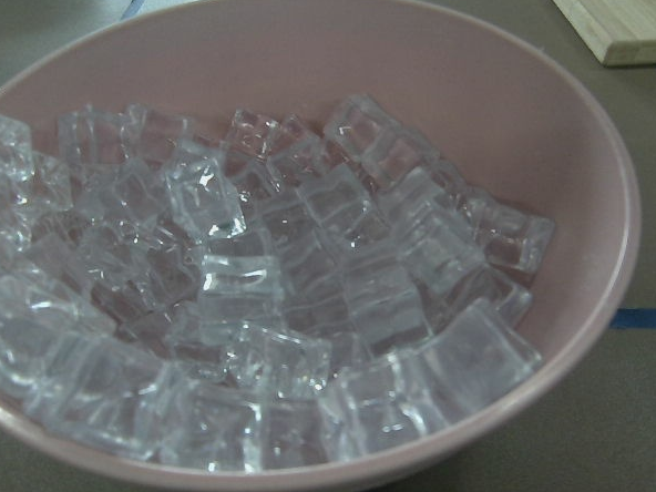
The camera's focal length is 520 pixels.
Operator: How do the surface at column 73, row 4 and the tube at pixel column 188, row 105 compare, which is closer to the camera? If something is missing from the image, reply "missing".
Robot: missing
Operator: Where in the image do you see any ice, and how far from the camera (in inches)? If something is missing from the image, reply "missing".
Robot: column 247, row 300, 6.3 inches
Operator: distance from the surface at column 219, row 44 to the surface at column 549, row 19 in inches?
Robot: 11.6 inches
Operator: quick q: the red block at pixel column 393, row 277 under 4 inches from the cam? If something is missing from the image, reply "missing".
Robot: missing
